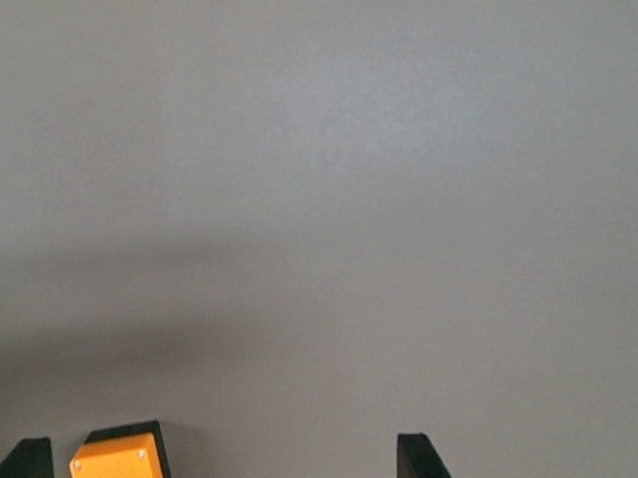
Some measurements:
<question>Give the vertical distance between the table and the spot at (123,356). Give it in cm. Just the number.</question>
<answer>0.0</answer>
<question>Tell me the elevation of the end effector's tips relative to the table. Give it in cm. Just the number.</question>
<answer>39.9</answer>
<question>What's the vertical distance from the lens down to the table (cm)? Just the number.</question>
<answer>55.4</answer>
